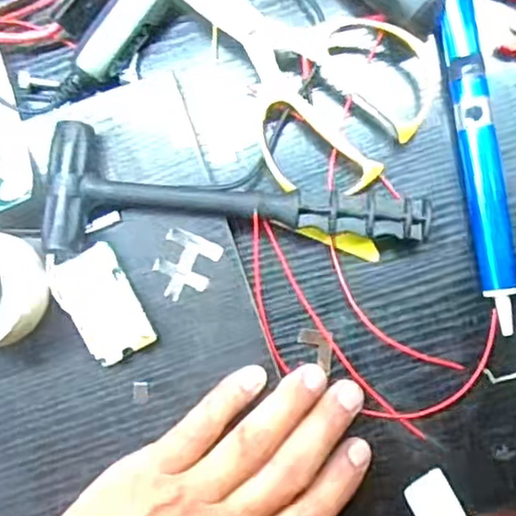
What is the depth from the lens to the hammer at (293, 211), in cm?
36.4
